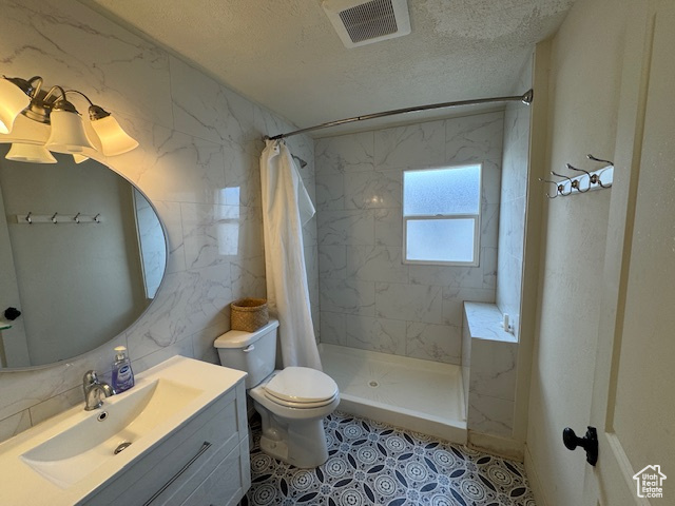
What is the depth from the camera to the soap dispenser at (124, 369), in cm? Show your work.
Edge pixels: (115, 347), (125, 391)
Physical span across the line of sight ≈ 19.0 cm
Span in the image = sqrt((125 - 115)^2 + (391 - 347)^2) = 45 px
Focal length ≈ 270 px
Depth = focal length * physical span / span in the image = 270 * 19.0 / 45 = 114.0 cm
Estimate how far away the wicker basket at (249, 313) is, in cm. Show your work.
Edge pixels: (229, 315), (269, 315)
Physical span across the line of sight ≈ 25.1 cm
Span in the image = 269 - 229 = 40 px
Depth = focal length * physical span / span in the image = 270 * 25.1 / 40 = 169.4 cm
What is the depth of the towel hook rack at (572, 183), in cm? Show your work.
Edge pixels: (538, 180), (614, 166)
Physical span across the line of sight ≈ 27.5 cm
Span in the image = sqrt((614 - 538)^2 + (180 - 166)^2) = 77 px
Depth = focal length * physical span / span in the image = 270 * 27.5 / 77 = 96.4 cm
